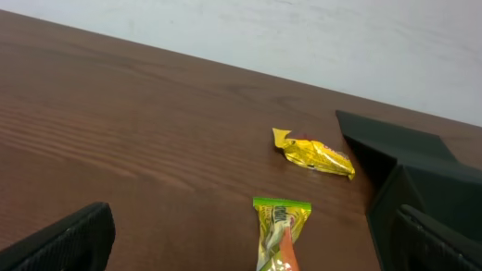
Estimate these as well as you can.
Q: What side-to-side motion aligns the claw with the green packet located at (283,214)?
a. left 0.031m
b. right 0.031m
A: b
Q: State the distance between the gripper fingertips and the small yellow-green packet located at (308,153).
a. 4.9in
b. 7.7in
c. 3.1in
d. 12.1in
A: d
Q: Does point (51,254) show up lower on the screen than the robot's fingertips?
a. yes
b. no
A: a
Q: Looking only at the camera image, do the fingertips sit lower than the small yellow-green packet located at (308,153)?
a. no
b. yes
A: b
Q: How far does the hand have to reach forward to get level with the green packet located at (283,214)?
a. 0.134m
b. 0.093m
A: a
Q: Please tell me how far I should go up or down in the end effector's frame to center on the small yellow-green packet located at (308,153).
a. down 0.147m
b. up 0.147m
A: a
